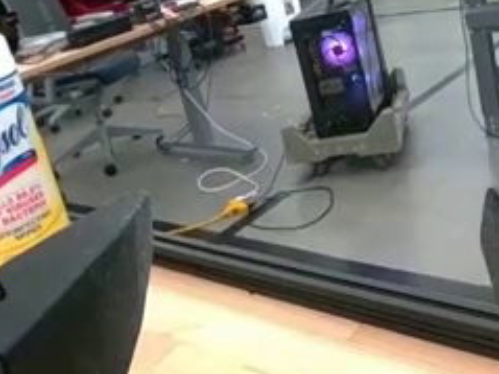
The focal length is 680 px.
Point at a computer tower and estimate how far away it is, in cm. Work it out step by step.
Pixel: (337, 40)
Opposite edges: (329, 10), (358, 133)
Size in the image = √((358 − 329)² + (133 − 10)²) = 126 px
Actual size ≈ 47.8 cm
Depth = focal length × actual size / size in the image = 680 × 47.8 / 126 = 258.0 cm
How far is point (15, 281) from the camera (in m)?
0.073
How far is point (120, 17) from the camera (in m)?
2.637
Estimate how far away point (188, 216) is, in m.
2.631
